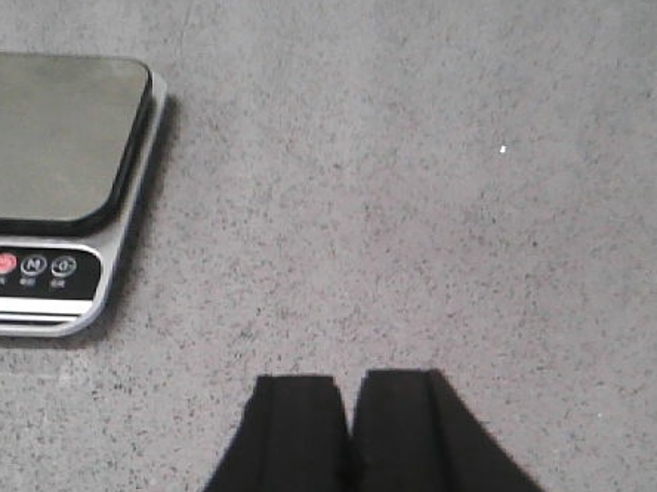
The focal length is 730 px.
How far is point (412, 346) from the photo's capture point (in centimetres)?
36.3

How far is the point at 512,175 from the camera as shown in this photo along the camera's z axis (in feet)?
1.472

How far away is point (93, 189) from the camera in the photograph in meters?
0.379

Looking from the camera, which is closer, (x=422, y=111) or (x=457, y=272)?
(x=457, y=272)

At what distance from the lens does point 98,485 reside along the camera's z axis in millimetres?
313

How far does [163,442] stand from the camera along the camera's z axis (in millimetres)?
327

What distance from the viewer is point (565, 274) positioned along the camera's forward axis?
15.62 inches

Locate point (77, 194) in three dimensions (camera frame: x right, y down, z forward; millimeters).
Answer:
(-129, -27, 377)

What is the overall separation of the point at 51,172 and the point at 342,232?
160 millimetres

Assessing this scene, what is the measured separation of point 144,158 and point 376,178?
13.8 cm

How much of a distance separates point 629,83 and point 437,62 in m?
0.136

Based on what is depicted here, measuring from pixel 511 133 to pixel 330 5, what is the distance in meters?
0.194

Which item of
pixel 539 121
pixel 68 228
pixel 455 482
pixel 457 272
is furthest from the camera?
pixel 539 121

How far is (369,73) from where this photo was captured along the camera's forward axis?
515mm

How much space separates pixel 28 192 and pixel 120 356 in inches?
3.92

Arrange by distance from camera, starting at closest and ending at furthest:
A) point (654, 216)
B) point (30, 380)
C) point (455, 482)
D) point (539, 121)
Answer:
point (455, 482)
point (30, 380)
point (654, 216)
point (539, 121)

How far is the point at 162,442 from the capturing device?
1.071 feet

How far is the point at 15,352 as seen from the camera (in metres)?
0.355

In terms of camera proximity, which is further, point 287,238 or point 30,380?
point 287,238

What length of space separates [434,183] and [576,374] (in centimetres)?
14.3

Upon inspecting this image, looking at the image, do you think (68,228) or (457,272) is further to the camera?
(457,272)

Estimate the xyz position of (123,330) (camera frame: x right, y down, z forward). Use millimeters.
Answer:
(-102, 42, 365)

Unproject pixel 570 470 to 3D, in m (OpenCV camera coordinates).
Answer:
(0.106, 0.099, 0.323)
